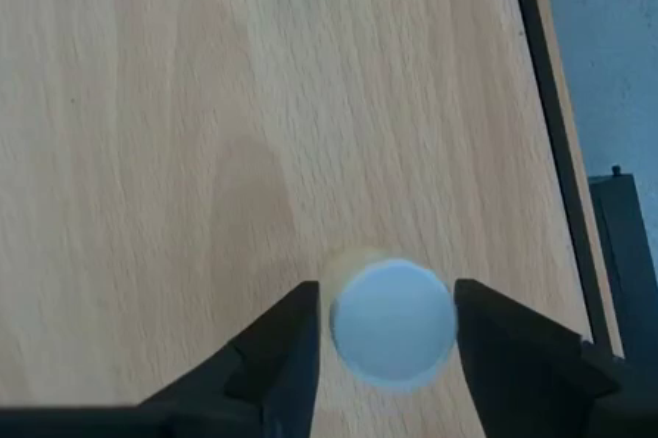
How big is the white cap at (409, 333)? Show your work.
True span ≈ 2.6 cm
Endpoints: (341, 288), (447, 358)
Span in pixels = √((447 - 341)² + (358 - 288)²) = 127 px
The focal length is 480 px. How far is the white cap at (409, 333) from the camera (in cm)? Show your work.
Distance = focal length · true span / span in pixels = 480 · 2.6 / 127 = 9.8 cm
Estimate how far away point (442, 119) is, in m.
0.162
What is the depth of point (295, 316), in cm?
8.5
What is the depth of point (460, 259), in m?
0.164
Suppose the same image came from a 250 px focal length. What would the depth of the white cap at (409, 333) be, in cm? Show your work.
Distance = focal length · true span / span in pixels = 250 · 2.6 / 127 = 5.1 cm
